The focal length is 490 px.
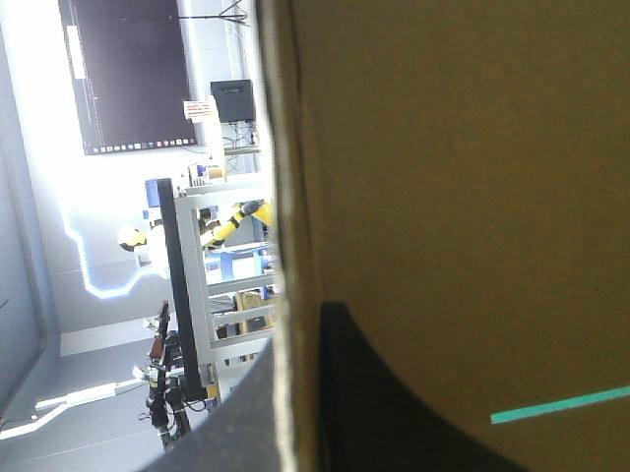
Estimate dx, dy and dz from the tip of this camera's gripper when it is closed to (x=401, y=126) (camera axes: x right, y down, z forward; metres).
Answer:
(0.025, -0.057, 0.026)

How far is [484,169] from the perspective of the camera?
0.151 metres

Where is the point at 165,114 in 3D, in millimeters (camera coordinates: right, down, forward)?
(-1488, -997, 5008)

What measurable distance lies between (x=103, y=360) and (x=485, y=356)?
18.718ft

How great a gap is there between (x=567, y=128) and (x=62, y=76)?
5.477 meters

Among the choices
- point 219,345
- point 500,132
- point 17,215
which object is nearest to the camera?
point 500,132

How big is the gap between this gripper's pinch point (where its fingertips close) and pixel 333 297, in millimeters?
22

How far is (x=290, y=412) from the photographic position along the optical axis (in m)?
0.073

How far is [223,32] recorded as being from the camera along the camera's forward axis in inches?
199.92

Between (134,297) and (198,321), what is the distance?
13.447ft

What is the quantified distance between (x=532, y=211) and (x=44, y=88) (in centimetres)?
550.7

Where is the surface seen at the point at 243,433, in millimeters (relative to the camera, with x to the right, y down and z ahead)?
(-9, 30, 67)

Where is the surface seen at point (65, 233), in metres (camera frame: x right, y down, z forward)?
(-2.567, 0.230, 5.133)

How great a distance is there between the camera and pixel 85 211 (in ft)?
16.817

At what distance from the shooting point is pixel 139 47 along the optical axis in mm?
4833

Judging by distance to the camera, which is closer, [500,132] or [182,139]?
[500,132]

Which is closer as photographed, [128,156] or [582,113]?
[582,113]

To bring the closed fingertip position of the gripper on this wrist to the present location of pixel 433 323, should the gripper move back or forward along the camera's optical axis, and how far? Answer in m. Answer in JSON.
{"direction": "forward", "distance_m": 0.032}

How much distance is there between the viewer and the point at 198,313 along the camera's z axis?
1.728 metres

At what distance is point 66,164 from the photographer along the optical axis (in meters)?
5.001

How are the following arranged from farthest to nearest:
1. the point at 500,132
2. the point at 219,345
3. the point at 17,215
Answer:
1. the point at 17,215
2. the point at 219,345
3. the point at 500,132

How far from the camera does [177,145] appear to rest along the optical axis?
5.109 meters

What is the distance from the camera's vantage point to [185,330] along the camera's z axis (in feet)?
5.662

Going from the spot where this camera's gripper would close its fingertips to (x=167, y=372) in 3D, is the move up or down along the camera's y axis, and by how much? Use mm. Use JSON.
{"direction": "down", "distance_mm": 581}

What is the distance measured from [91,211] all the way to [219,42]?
7.285 ft

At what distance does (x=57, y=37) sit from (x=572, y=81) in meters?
5.482
